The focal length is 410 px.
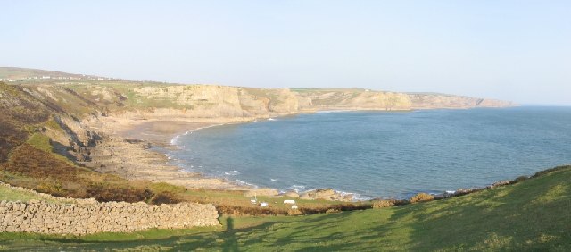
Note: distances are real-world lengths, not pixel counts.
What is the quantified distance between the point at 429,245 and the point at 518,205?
20.5 ft

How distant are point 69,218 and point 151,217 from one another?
5298 millimetres

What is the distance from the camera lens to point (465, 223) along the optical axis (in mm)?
20812

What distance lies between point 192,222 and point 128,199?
8125 mm

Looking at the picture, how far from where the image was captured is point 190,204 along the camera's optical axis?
3175 centimetres

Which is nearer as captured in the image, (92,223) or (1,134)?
(92,223)

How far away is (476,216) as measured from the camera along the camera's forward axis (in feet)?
70.6

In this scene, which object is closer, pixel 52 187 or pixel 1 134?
pixel 52 187

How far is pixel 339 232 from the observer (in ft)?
81.6

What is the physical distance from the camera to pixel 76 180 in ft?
138

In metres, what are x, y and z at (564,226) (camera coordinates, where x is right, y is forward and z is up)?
(10.59, 15.66, -3.81)

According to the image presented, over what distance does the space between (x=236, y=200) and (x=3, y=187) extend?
19.7m

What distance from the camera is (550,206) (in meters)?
19.1

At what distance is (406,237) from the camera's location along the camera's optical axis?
2105cm

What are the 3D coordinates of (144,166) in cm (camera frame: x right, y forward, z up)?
(-2582, 7575, -746)

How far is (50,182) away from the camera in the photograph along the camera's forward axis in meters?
37.0

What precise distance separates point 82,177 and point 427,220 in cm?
3677

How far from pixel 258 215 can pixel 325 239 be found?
1369 centimetres

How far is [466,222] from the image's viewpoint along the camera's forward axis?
21141mm

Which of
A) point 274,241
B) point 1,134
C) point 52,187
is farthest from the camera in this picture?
point 1,134

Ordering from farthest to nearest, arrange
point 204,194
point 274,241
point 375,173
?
point 375,173 > point 204,194 > point 274,241

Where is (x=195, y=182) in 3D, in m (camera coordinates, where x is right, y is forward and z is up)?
(-13.66, 62.78, -8.63)

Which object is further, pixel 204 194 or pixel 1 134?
pixel 1 134
